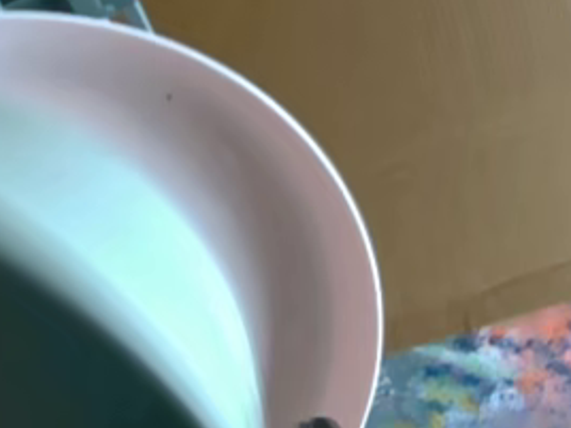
How far is pixel [243, 277] from me, looking through this camera? Answer: 0.200 meters
Need to know the nearer one: pixel [552, 250] or pixel [290, 224]. Answer: pixel [290, 224]
How far is pixel [243, 277] to pixel [552, 250]? Answer: 0.605 meters
For this photo, is pixel [282, 377] or pixel [180, 26] closer to the camera? Answer: pixel [282, 377]
From the camera, how far is pixel [169, 111]? Answer: 0.175 meters
Estimate the true distance between pixel [290, 224] and pixel [282, 377]. Answer: 0.048 meters
distance from pixel [145, 103] to pixel [180, 26]? Answer: 0.497 meters
Depth to pixel [145, 103], please. Answer: 0.173 meters
